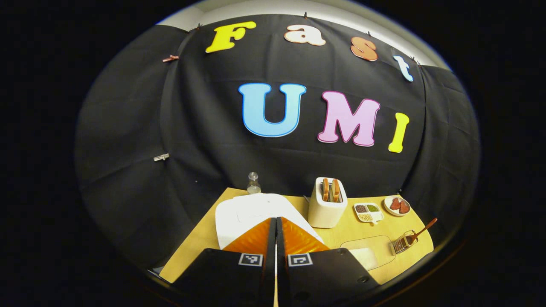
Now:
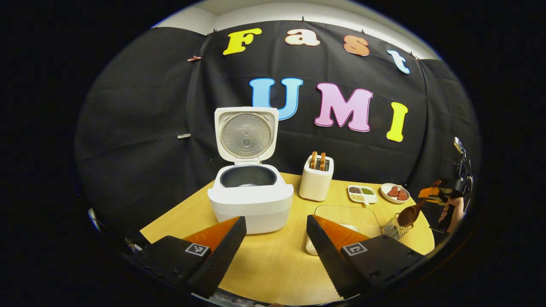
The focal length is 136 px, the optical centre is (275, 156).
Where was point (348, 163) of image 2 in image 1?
[349, 177]
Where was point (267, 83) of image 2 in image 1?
[262, 90]
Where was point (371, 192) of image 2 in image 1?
[376, 209]
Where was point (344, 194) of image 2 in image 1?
[352, 215]
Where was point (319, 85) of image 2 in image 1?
[324, 94]
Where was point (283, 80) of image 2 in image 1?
[281, 87]
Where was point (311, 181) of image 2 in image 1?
[325, 213]
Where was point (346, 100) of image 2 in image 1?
[353, 113]
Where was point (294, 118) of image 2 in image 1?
[295, 133]
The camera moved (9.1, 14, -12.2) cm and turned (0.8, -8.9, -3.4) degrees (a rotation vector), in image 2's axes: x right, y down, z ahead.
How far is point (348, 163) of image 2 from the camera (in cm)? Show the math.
In image 1: (349, 177)
Lens distortion: too large to triangulate
Depth ~ 72.4 cm
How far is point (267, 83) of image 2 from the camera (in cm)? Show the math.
In image 1: (262, 90)
Lens distortion: too large to triangulate
Depth ~ 69.9 cm
